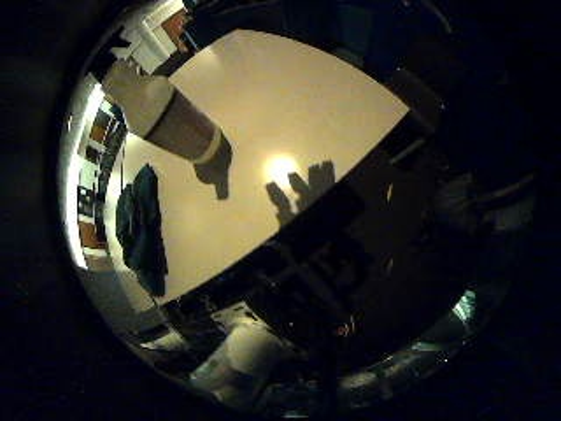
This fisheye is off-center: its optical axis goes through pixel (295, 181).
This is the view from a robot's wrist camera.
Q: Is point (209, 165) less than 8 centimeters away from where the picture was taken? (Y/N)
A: N
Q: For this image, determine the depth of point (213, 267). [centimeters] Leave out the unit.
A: 15.7
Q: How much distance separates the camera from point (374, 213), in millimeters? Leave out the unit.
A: 819
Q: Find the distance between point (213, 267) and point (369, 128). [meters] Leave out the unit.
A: 0.328
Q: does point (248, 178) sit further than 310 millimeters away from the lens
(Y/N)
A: N
